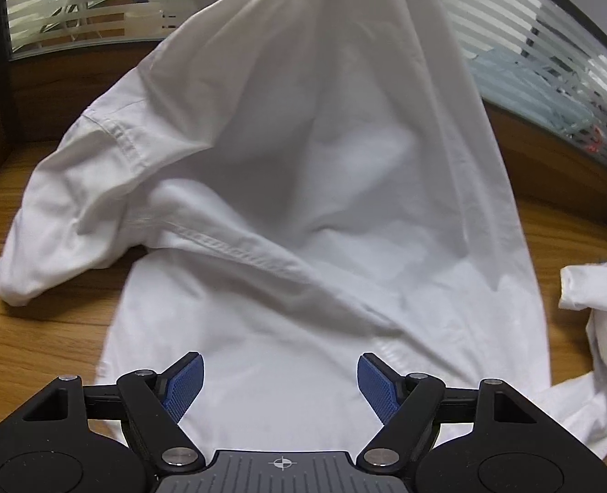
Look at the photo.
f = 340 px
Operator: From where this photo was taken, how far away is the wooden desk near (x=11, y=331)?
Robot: 212 mm
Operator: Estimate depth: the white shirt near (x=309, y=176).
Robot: 333 mm
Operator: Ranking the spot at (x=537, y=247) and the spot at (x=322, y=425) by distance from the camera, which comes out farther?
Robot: the spot at (x=537, y=247)
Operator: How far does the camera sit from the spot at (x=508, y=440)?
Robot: 64 mm
